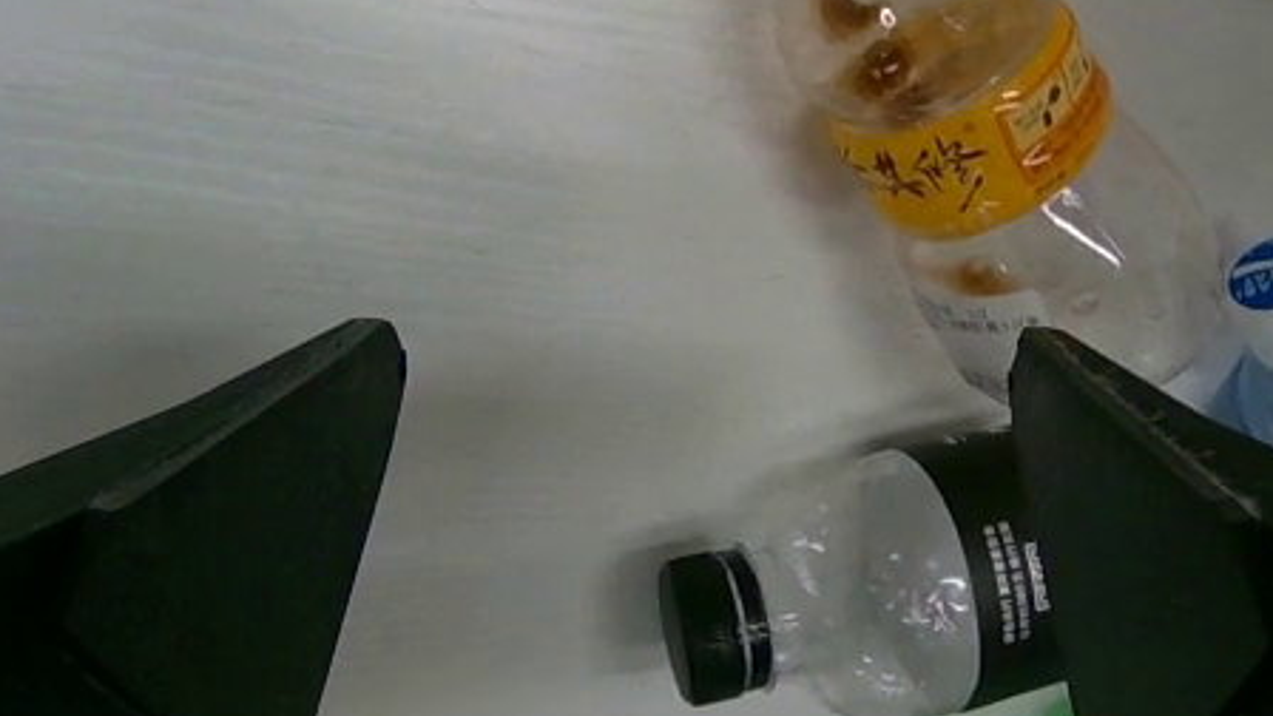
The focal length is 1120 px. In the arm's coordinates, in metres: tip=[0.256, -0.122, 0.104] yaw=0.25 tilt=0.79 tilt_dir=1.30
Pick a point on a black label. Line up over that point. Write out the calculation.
Black label: at (973, 470)
Going straight down, the gripper lands at: (515, 217)
Error right in the image ≈ 0.091 m
Error up in the image ≈ -0.059 m
Image right, in the arm's axes = (cos(yaw), sin(yaw)) = (cos(0.25), sin(0.25)) = (0.969, 0.247)
Image up, in the arm's axes = (-sin(yaw), cos(yaw)) = (-0.247, 0.969)
Move = error right × image right + error up × image up = 0.091 × (0.969, 0.247) + (-0.059) × (-0.247, 0.969) = (0.103, -0.035) m
New position = tip + move = (0.256, -0.122) + (0.103, -0.035) = (0.359, -0.157) m
Length of the move = √(0.103² + (-0.035)²) = 0.109 m
Already lined up (within 0.02 m)? 0.109 ≥ 0.02, so no
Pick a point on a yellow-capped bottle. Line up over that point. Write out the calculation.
Yellow-capped bottle: at (953, 78)
Going straight down, the gripper lands at: (515, 217)
Error right in the image ≈ 0.073 m
Error up in the image ≈ 0.029 m
Image right, in the arm's axes = (cos(yaw), sin(yaw)) = (cos(0.25), sin(0.25)) = (0.969, 0.247)
Image up, in the arm's axes = (-sin(yaw), cos(yaw)) = (-0.247, 0.969)
Move = error right × image right + error up × image up = 0.073 × (0.969, 0.247) + 0.029 × (-0.247, 0.969) = (0.064, 0.046) m
New position = tip + move = (0.256, -0.122) + (0.064, 0.046) = (0.320, -0.076) m
Length of the move = √(0.064² + 0.046²) = 0.079 m
Already lined up (within 0.02 m)? 0.079 ≥ 0.02, so no
